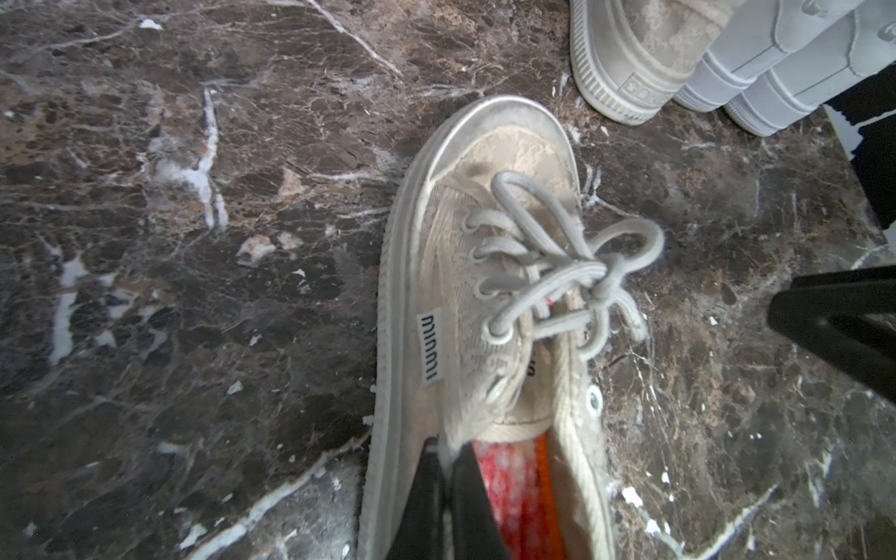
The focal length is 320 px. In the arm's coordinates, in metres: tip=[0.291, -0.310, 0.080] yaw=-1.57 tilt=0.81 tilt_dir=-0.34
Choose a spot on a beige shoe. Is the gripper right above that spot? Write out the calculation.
Beige shoe: at (486, 249)
Going straight down, the gripper lands at: (397, 419)
Gap right in the picture ≈ 0.014 m
Gap up in the picture ≈ 0.058 m
Picture right, in the arm's axes = (cos(yaw), sin(yaw)) = (cos(-1.57), sin(-1.57)) = (0.001, -1.000)
Picture up, in the arm's axes = (-sin(yaw), cos(yaw)) = (1.000, 0.001)
Move = gap right * picture right + gap up * picture up = 0.014 * (0.001, -1.000) + 0.058 * (1.000, 0.001) = (0.058, -0.014) m
New position = tip + move = (0.291, -0.310) + (0.058, -0.014) = (0.349, -0.324) m
Length of the move = sqrt(0.058^2 + (-0.014)^2) = 0.060 m
Lined up (within 0.02 m)? 0.060 >= 0.02, so no
